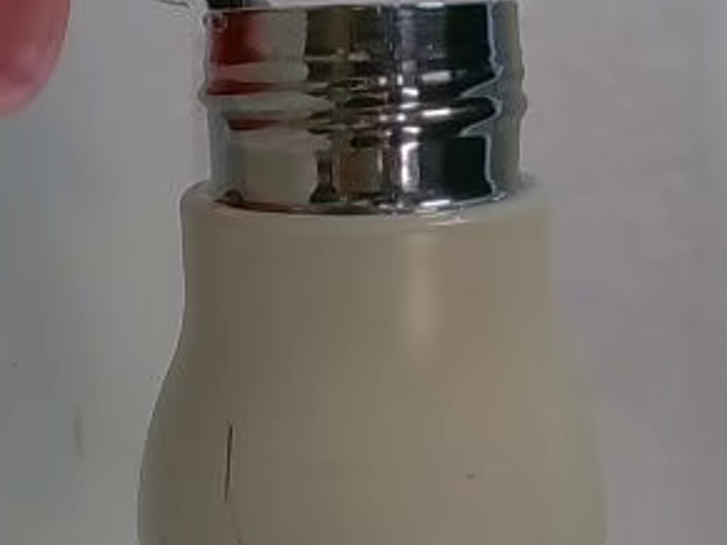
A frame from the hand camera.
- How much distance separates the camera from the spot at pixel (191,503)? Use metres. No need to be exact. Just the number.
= 0.12
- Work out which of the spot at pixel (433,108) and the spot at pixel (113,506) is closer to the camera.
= spot at pixel (433,108)
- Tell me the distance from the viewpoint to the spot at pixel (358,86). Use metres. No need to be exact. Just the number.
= 0.11
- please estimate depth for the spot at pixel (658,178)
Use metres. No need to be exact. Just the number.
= 0.57
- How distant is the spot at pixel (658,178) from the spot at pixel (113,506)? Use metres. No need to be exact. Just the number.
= 0.35
